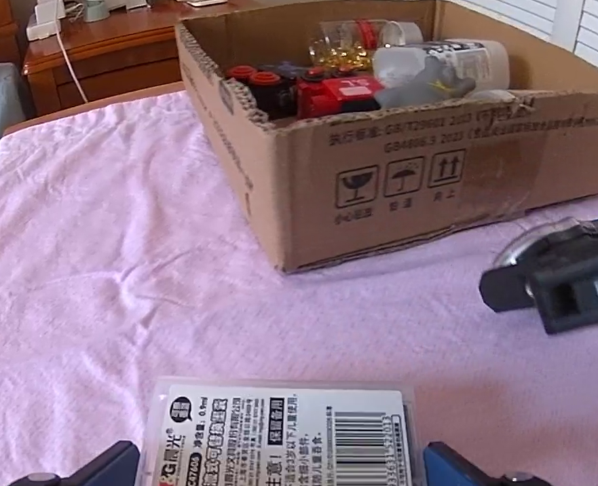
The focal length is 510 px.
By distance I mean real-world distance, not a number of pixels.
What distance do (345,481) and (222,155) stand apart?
0.210 m

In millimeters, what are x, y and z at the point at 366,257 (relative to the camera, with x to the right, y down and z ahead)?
(33, 7, 247)

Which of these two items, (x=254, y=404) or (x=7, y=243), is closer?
(x=254, y=404)

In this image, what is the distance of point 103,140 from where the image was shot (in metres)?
0.354

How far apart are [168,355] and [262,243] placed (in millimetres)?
74

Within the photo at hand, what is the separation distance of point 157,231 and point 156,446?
150mm

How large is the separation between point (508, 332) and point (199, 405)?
0.462 feet

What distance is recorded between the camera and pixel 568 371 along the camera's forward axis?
0.194 m

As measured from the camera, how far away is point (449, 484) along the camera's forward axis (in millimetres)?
111

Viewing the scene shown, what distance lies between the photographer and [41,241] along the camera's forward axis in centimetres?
26.5

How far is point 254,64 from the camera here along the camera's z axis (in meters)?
0.417

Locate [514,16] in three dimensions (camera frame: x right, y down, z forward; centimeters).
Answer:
(37.5, -41.4, 77.6)

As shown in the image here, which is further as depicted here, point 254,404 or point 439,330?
point 439,330

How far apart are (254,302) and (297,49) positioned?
0.926 feet

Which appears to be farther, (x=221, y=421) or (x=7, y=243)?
(x=7, y=243)

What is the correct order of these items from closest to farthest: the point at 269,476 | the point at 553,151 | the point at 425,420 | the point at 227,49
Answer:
1. the point at 269,476
2. the point at 425,420
3. the point at 553,151
4. the point at 227,49

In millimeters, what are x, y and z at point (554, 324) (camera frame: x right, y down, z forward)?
(73, 20, 129)

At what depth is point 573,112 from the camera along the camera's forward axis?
0.240 metres

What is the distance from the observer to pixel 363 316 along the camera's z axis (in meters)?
0.218

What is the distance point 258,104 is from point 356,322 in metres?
0.178

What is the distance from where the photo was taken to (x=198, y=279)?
238 mm

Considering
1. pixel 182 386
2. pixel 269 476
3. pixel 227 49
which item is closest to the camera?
pixel 269 476

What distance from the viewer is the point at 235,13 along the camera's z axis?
1.264ft
